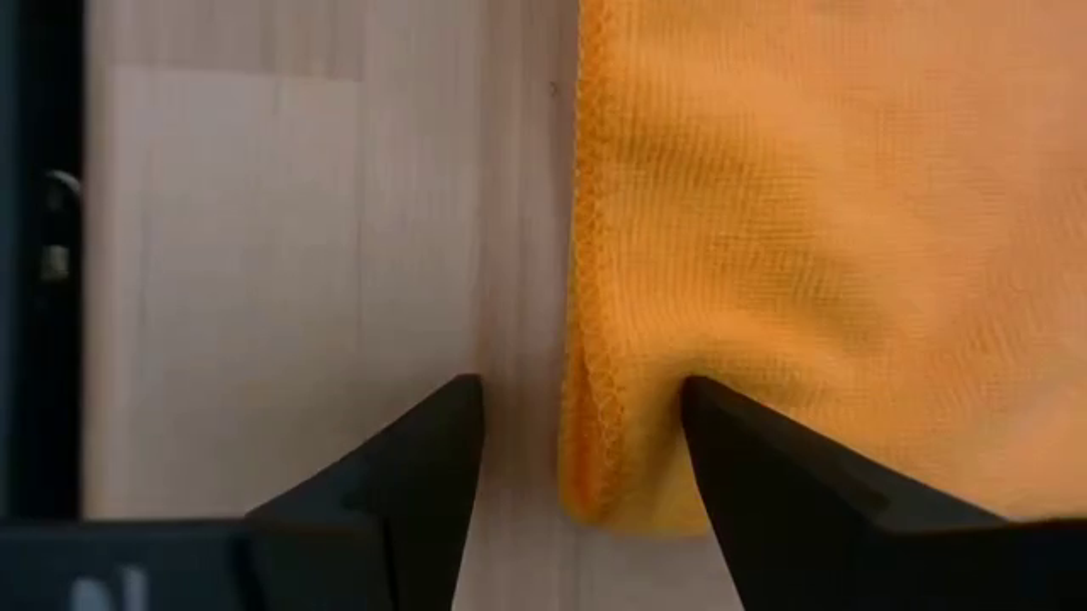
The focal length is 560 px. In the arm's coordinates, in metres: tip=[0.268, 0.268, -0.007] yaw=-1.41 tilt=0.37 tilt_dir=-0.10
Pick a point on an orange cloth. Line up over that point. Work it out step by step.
Orange cloth: at (827, 252)
Where the gripper would land: (598, 397)
Gap right in the picture ≈ 0.045 m
Gap up in the picture ≈ 0.029 m
Picture right, in the arm's axes = (cos(yaw), sin(yaw)) = (cos(-1.41), sin(-1.41)) = (0.160, -0.987)
Picture up, in the arm's axes = (-sin(yaw), cos(yaw)) = (0.987, 0.160)
Move = gap right × picture right + gap up × picture up = 0.045 × (0.160, -0.987) + 0.029 × (0.987, 0.160) = (0.036, -0.040) m
Target = tip + move = (0.268, 0.268) + (0.036, -0.040) = (0.304, 0.228) m
Distance to move = √(0.036² + (-0.040)²) = 0.054 m
Already lined up (within 0.02 m)? 0.054 ≥ 0.02, so no
